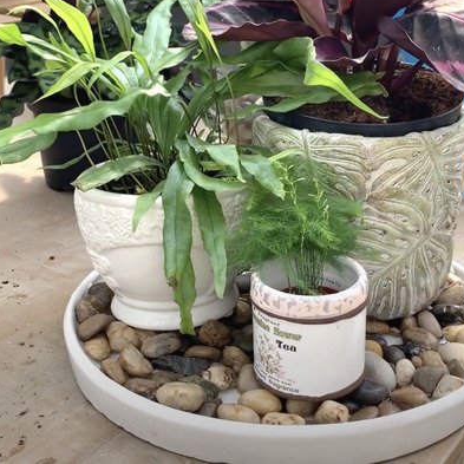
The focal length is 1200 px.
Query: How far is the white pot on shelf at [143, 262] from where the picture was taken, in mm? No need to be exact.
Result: Around 952 mm
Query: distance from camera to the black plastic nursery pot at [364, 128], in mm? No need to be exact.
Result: Around 951 mm
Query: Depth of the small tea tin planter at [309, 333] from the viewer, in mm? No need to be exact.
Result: Around 873 mm
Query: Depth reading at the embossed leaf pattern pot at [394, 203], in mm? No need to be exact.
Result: Around 969 mm
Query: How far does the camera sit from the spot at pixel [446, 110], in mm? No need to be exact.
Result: Around 992 mm
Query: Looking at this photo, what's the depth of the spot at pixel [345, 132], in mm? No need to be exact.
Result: Around 954 mm
